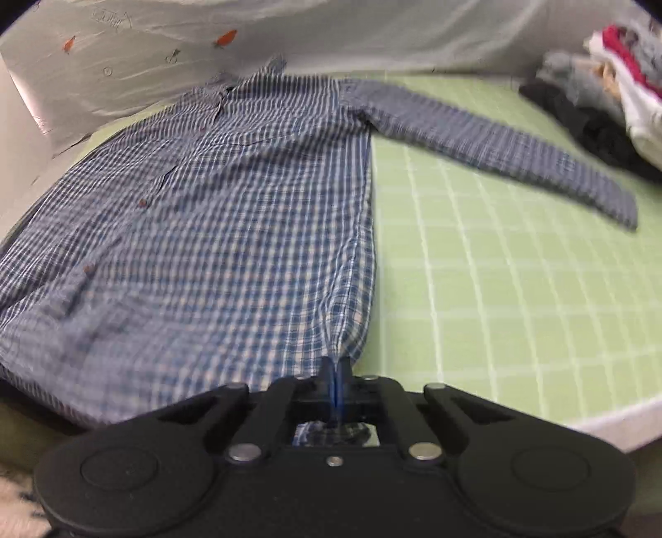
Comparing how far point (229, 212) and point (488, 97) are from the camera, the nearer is point (229, 212).
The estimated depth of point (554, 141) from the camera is 358 millimeters.
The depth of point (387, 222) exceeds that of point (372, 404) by 183 millimeters.
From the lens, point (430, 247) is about 250 millimeters away.
